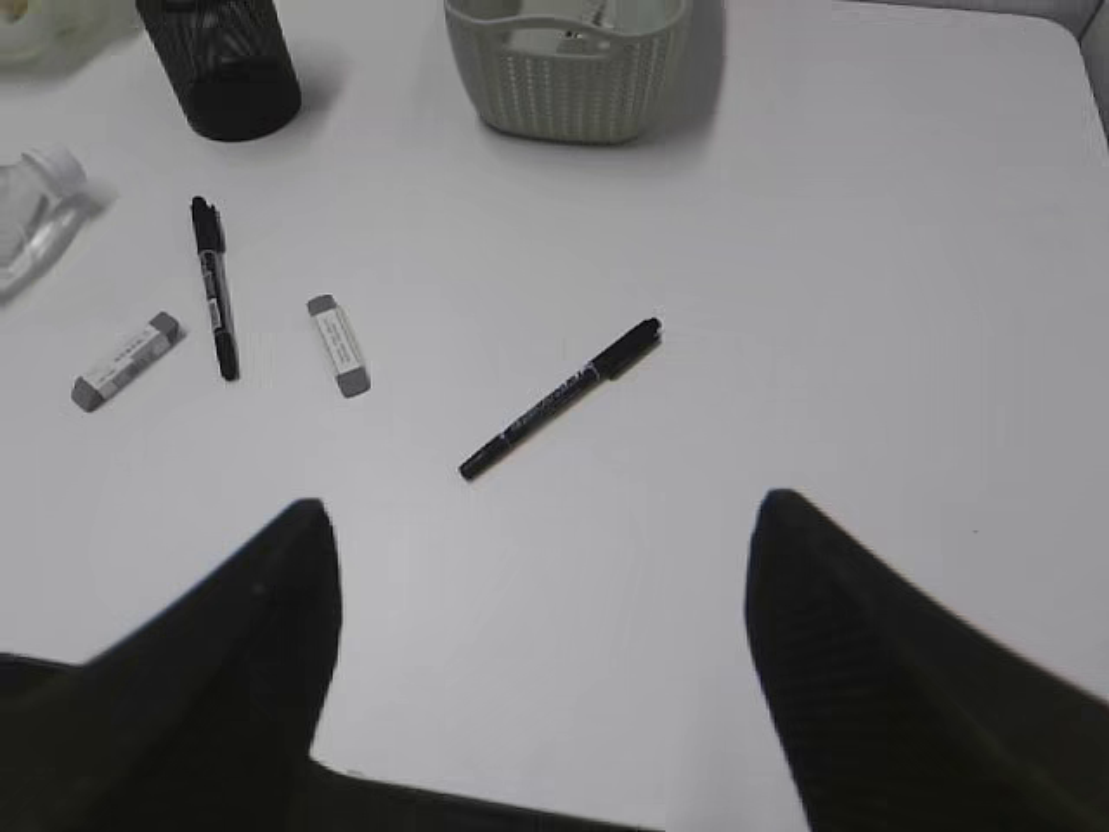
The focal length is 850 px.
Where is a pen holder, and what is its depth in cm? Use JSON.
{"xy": [220, 47], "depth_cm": 51.3}
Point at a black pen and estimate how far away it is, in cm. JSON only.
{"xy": [607, 368], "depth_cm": 44.8}
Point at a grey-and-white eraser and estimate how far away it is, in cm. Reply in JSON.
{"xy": [330, 316], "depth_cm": 46.7}
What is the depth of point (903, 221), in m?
0.514
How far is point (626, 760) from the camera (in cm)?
34.7
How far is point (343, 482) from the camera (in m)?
0.421
